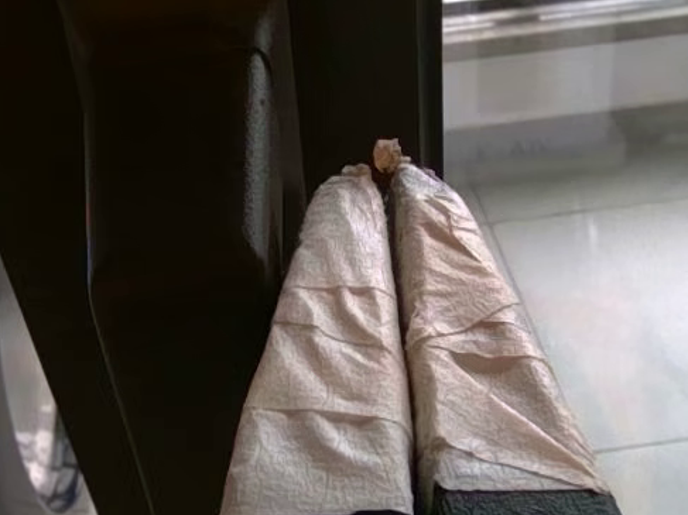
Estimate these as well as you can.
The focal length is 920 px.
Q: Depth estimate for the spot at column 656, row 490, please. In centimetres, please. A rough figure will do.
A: 135 centimetres
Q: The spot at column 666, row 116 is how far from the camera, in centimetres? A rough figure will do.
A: 202 centimetres
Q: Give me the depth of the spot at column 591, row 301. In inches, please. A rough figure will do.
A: 65 inches
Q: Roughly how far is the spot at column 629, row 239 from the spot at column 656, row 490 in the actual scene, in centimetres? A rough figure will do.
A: 57 centimetres
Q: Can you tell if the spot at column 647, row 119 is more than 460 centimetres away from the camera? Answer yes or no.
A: no
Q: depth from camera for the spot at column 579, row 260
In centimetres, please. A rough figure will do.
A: 172 centimetres
